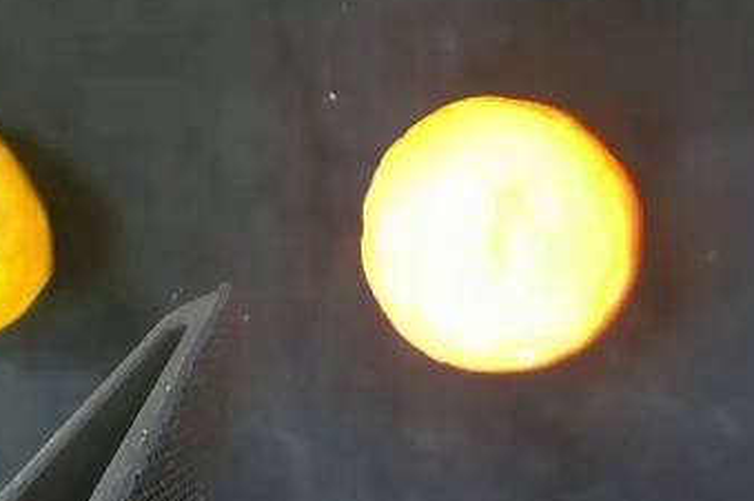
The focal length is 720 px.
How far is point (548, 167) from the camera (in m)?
0.157
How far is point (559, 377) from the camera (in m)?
0.239
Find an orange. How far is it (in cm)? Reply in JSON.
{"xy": [500, 240], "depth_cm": 15.9}
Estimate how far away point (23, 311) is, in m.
0.215
